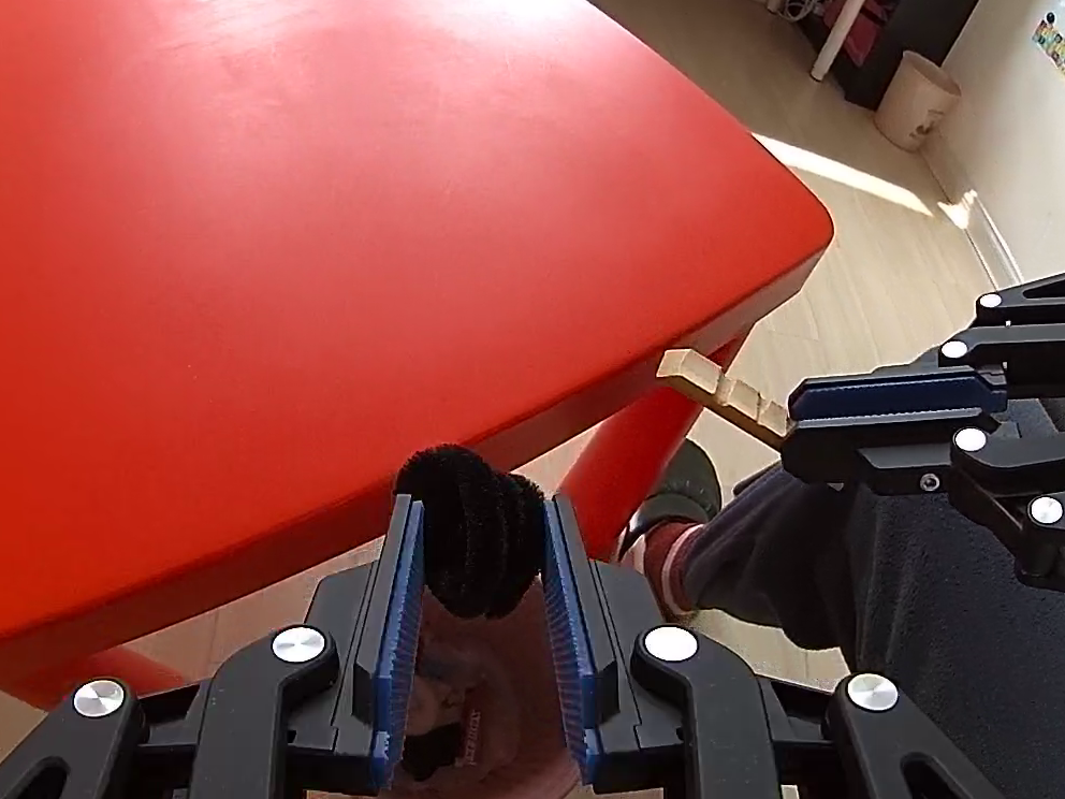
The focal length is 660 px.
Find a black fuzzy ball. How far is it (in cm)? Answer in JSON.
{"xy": [472, 545], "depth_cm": 11.4}
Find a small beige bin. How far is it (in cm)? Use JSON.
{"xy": [921, 99], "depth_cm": 134.2}
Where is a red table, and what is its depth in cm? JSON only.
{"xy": [282, 190], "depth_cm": 27.8}
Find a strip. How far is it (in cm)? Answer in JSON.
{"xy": [723, 389], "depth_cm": 16.3}
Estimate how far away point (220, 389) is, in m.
0.22
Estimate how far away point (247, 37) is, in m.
0.35
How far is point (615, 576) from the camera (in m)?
0.10
